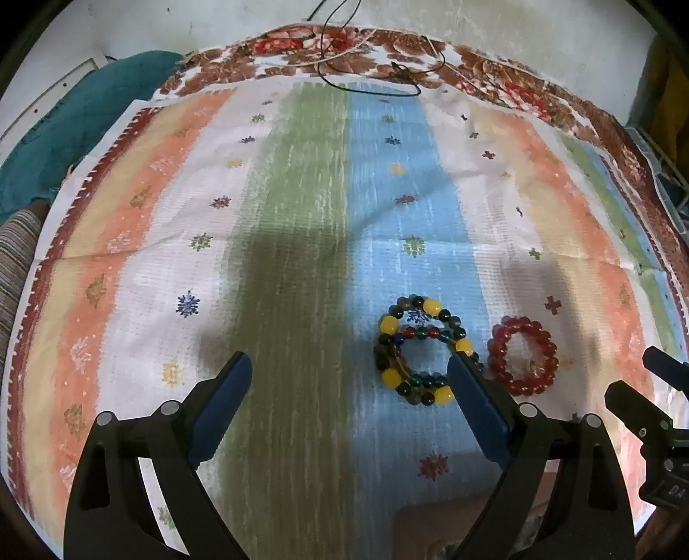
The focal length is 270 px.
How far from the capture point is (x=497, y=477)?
134 mm

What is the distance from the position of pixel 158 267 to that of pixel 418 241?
23.8 centimetres

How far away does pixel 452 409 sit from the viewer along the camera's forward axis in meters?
0.162

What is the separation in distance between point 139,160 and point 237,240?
0.930ft

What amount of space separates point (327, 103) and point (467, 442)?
1.506 feet

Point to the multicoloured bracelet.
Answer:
[422, 349]

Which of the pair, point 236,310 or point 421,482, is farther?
point 236,310

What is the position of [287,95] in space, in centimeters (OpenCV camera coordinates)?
(-10.6, -32.0, 35.9)

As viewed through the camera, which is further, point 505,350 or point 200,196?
point 200,196

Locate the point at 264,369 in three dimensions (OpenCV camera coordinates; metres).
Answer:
(-0.058, 0.058, 0.168)

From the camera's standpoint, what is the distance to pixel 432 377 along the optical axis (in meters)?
0.172

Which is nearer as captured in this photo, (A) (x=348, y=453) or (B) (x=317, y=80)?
(A) (x=348, y=453)

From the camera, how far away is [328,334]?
0.185 meters

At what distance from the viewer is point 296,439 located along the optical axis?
146mm

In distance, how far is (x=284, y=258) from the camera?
21.2 centimetres

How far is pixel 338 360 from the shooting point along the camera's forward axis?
0.176 metres

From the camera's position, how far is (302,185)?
0.253 meters

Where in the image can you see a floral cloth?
[388,48]

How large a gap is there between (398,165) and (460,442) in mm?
278

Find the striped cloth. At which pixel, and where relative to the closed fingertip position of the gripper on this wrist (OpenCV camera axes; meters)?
(302, 216), offset (-0.043, -0.097, 0.103)

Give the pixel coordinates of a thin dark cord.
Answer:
[372,92]
